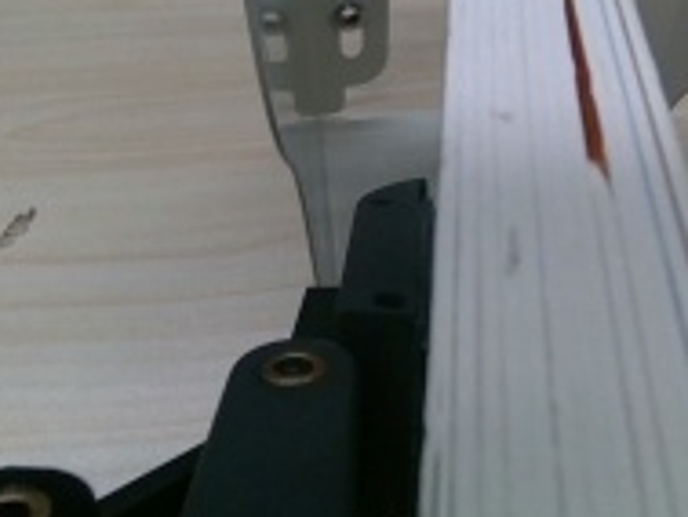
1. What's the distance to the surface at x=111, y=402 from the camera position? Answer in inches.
roughly 7.5 in
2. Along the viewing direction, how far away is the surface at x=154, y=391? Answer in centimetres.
roughly 19.3 cm
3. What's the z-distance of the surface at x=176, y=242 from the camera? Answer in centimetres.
roughly 22.1 cm
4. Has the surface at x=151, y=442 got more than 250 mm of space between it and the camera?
no
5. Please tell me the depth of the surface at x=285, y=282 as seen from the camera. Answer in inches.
roughly 8.3 in
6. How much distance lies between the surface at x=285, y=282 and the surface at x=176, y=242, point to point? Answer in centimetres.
roughly 3.4 cm
